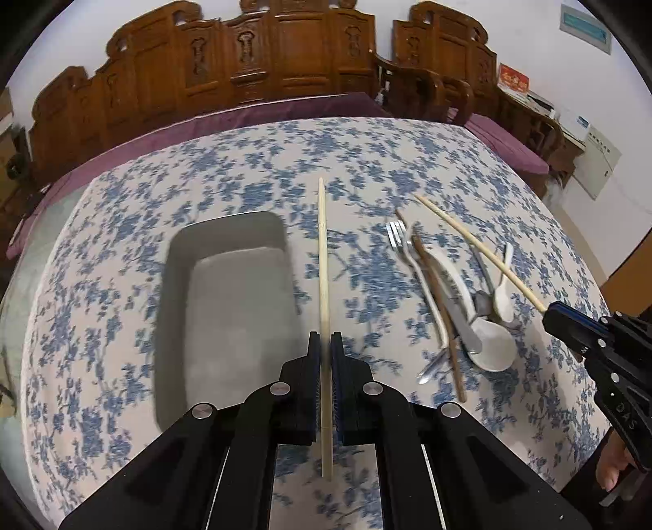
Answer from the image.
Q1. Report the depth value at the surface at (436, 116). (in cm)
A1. 59.7 cm

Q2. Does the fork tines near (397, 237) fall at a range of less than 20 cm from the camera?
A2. no

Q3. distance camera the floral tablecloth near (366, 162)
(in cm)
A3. 39.2 cm

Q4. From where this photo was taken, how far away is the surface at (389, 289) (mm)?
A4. 257 mm

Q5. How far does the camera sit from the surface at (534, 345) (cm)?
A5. 21.7 cm

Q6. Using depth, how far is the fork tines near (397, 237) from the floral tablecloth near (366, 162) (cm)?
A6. 17.5 cm

